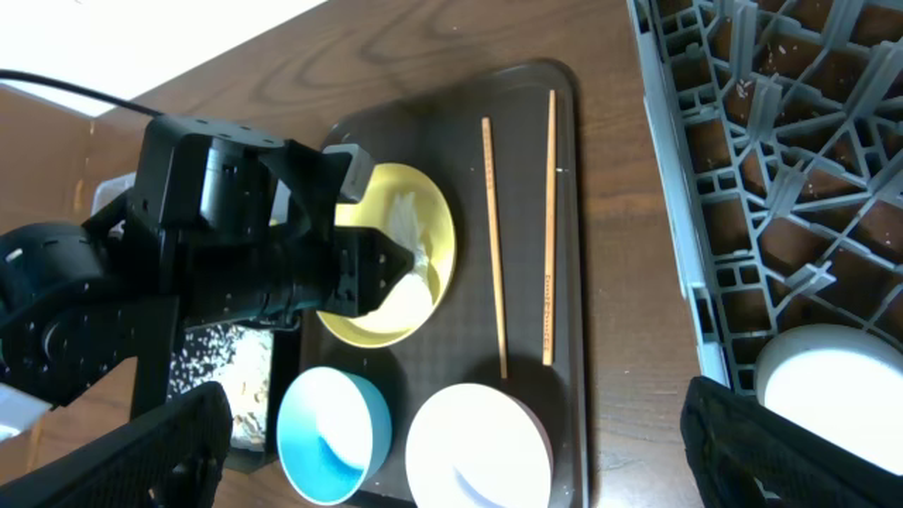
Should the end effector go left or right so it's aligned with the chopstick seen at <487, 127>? Right.
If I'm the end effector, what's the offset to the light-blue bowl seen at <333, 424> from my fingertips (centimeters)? Left: 11.5 cm, then down: 27.4 cm, then forward: 27.0 cm.
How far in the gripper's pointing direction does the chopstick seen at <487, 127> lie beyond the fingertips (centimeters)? 37.1 cm.
